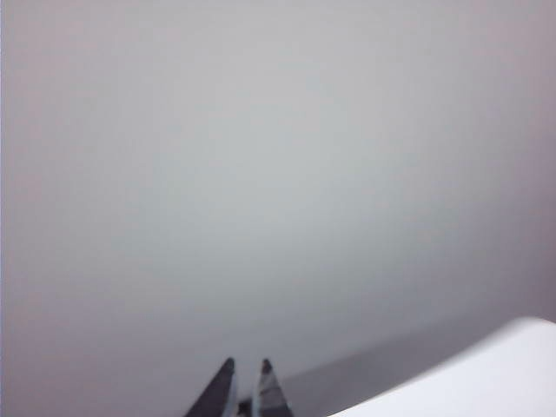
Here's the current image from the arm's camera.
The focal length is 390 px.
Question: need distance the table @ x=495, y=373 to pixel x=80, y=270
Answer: approx. 0.67 metres

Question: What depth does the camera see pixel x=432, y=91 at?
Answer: approx. 0.75 metres

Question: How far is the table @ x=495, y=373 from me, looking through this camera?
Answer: approx. 0.57 metres

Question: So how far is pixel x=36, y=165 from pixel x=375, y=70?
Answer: approx. 0.58 metres

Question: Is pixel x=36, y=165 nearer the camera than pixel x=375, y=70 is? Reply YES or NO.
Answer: YES

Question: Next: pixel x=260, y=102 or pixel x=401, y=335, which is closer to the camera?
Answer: pixel x=260, y=102

